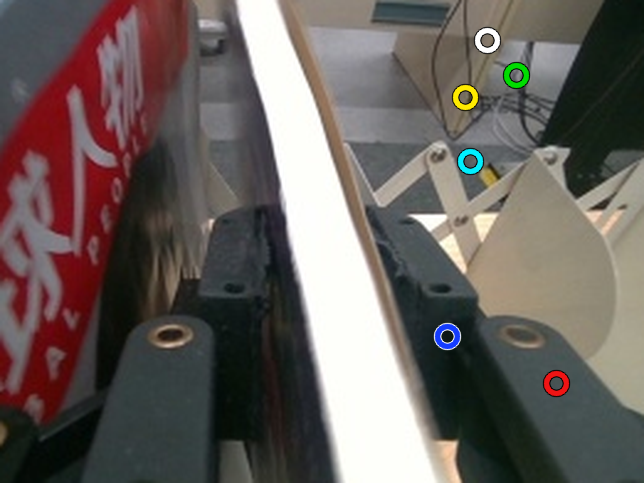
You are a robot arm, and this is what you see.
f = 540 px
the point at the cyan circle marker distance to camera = 1.78 m
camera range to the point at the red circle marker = 0.07 m
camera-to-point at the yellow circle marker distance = 1.77 m
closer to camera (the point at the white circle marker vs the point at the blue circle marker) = The point at the blue circle marker
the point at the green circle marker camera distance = 1.95 m
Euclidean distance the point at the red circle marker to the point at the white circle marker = 1.74 m
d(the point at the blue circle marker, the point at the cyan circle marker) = 1.78 m
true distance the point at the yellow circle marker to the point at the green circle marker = 0.31 m
